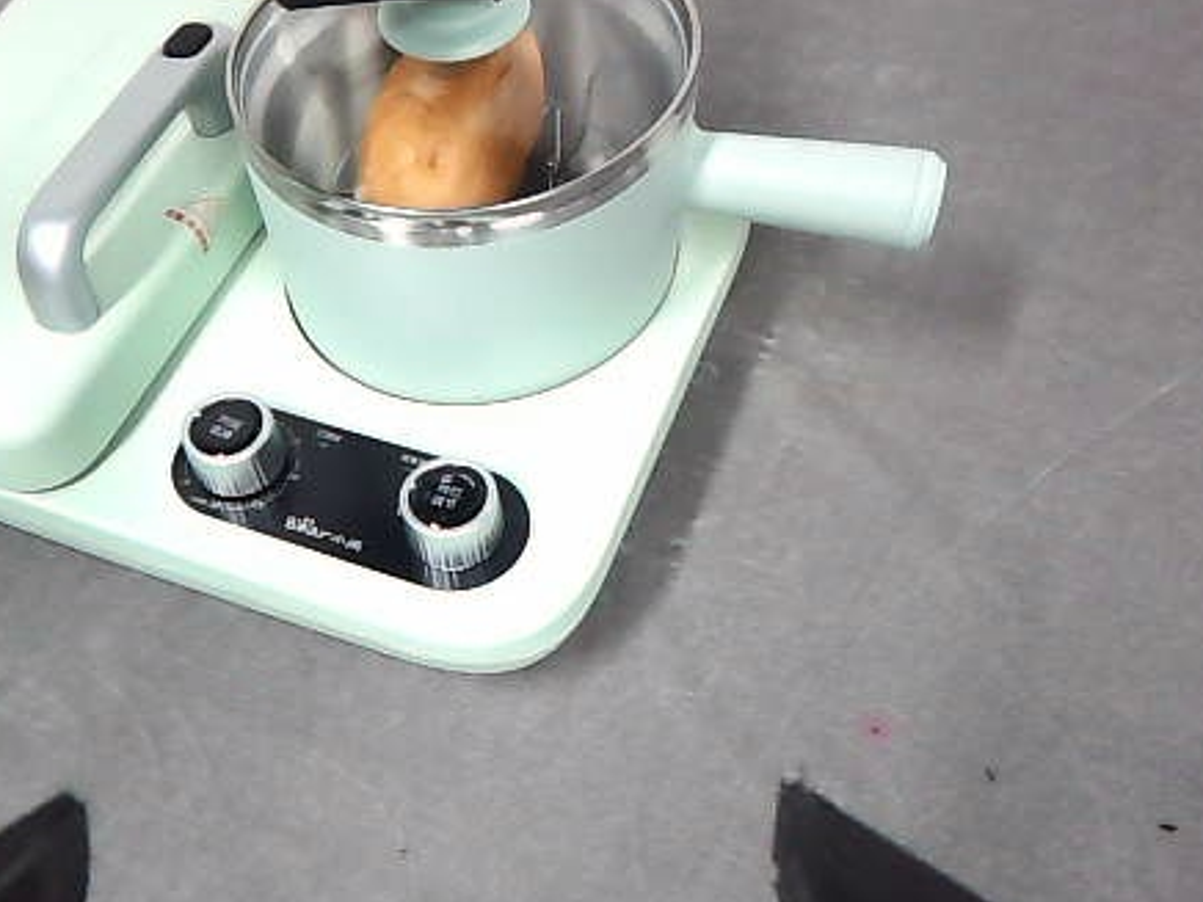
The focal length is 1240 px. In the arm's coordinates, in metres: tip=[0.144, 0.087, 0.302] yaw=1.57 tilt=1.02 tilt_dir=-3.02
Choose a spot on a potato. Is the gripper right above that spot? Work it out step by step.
Potato: pixel (453, 117)
Spot straight below the gripper: below the picture
Gap right in the picture ≈ -0.018 m
Gap up in the picture ≈ 0.318 m
Picture right, in the arm's axes = (cos(yaw), sin(yaw)) = (cos(1.57), sin(1.57)) = (0.001, 1.000)
Picture up, in the arm's axes = (-sin(yaw), cos(yaw)) = (-1.000, 0.001)
Move = gap right × picture right + gap up × picture up = -0.018 × (0.001, 1.000) + 0.318 × (-1.000, 0.001) = (-0.318, -0.018) m
Goal = tip + move = (0.144, 0.087) + (-0.318, -0.018) = (-0.174, 0.069) m
Distance to move = √((-0.318)² + (-0.018)²) = 0.319 m
Lined up (within 0.02 m)? 0.319 ≥ 0.02, so no
